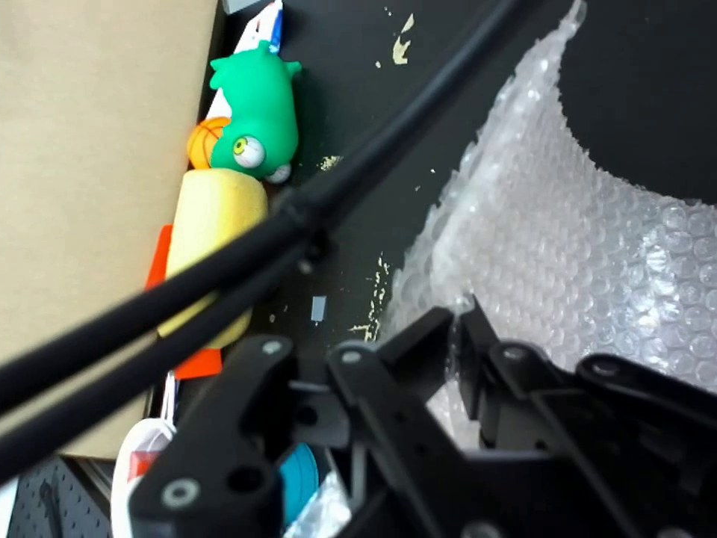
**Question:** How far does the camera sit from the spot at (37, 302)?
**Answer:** Roughly 537 millimetres.

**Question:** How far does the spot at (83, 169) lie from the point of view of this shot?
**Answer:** Depth: 554 millimetres.

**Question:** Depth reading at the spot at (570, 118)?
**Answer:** Estimated at 320 millimetres.

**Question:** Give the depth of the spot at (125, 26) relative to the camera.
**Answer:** 572 millimetres.

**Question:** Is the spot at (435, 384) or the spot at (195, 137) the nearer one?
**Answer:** The spot at (435, 384).

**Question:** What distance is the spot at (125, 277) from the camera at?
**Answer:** Roughly 567 millimetres.

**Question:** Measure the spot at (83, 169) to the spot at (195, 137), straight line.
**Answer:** approx 129 millimetres

